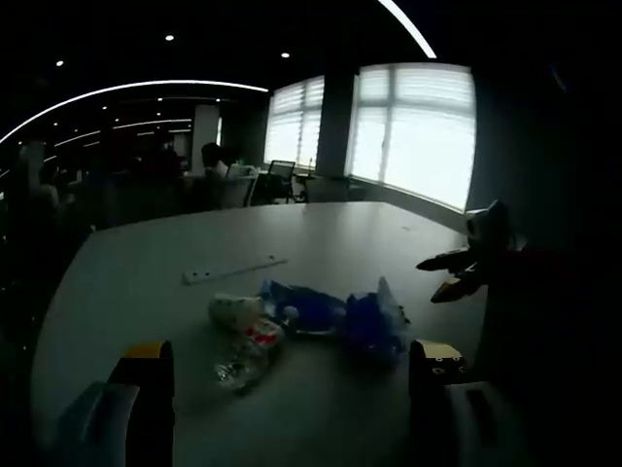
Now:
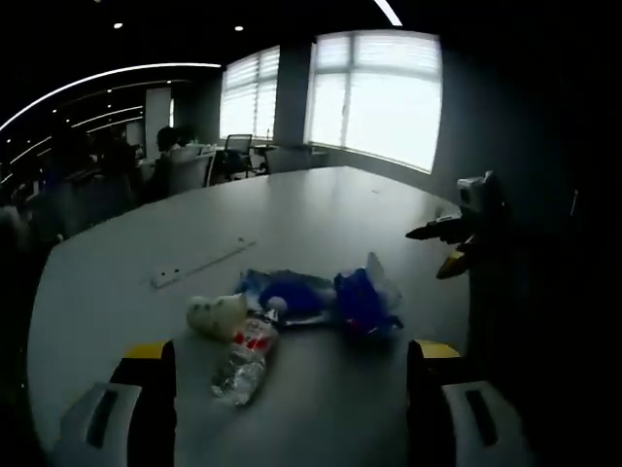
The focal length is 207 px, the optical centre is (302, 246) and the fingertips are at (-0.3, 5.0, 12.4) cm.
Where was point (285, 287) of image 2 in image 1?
[301, 300]
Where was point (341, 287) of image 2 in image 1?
[351, 306]
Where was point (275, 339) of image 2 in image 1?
[282, 338]
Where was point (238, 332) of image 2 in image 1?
[250, 326]
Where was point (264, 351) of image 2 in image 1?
[270, 345]
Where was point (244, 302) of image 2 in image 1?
[262, 304]
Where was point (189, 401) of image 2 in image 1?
[193, 380]
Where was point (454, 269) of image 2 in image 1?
[449, 295]
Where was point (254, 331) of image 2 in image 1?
[264, 328]
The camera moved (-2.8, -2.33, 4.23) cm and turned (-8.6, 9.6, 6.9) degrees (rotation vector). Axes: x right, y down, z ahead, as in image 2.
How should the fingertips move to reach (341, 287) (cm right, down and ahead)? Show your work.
In image 1: (351, 306)
Lens distortion: too large to triangulate
Depth ~ 34.8 cm
Right of the camera ~ 6.7 cm
Down from the camera ~ 7.0 cm
From the fingertips = (right, down, depth) - fingertips = (6.7, 7.0, 34.8) - (-0.3, 5.0, 12.4) = (7.0, 2.0, 22.4) cm
Between the fingers? no
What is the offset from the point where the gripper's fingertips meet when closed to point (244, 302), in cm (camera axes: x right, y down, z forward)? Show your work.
In image 1: (262, 304)
Lens distortion: small
Without the rotation = (262, 304) rotated by (8.6, -9.6, -6.9) degrees = (232, 280)
Disparity in y = 280 - 302 = -22 px
Pixels from centre = 280 - 246 = 34 px
Depth = (focal length * move down - pixels from centre * move ahead) / disparity = (207 * (-2.33) - 34 * 4.23) / (-22) = (-482.31 - 143.82) / (-22) = -626.13 / (-22) = 28.5 cm
Right of the camera ~ -8.5 cm
Down from the camera ~ 8.0 cm
From the fingertips = (right, down, depth) - fingertips = (-8.5, 8.0, 28.5) - (-0.3, 5.0, 12.4) = (-8.2, 3.0, 16.1) cm
Between the fingers? no
